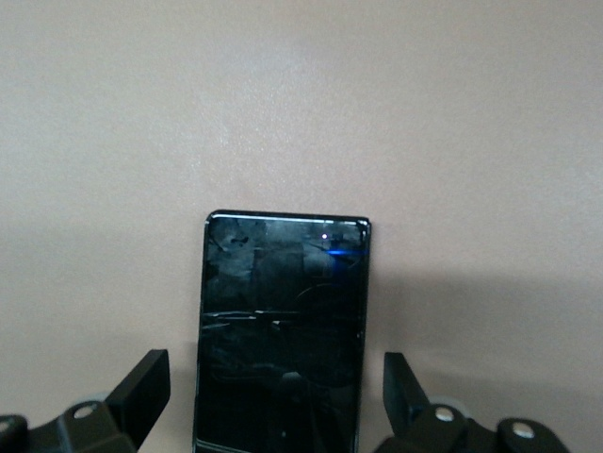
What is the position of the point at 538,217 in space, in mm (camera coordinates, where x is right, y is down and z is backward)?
(99, -4, -153)

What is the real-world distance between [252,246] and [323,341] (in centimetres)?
5.0

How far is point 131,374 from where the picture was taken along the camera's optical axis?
127 mm

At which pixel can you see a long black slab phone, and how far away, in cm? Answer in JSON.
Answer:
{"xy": [280, 330], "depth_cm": 15.4}

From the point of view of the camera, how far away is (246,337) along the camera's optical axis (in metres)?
0.156

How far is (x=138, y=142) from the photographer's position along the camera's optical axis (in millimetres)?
171

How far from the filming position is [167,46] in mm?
169

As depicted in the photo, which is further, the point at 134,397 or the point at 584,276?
the point at 584,276

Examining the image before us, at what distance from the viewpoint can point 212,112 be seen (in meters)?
0.167

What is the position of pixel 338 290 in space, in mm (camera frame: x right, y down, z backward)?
(14, 26, -152)

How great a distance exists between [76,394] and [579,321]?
0.761 feet

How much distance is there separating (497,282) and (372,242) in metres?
0.056

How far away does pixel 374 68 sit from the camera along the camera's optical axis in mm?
160

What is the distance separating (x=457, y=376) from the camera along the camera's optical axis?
0.516 ft

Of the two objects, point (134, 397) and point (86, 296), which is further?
point (86, 296)

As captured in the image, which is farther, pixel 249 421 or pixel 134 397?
pixel 249 421

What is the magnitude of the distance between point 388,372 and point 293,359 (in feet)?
0.131

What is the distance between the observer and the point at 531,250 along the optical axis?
6.05 inches
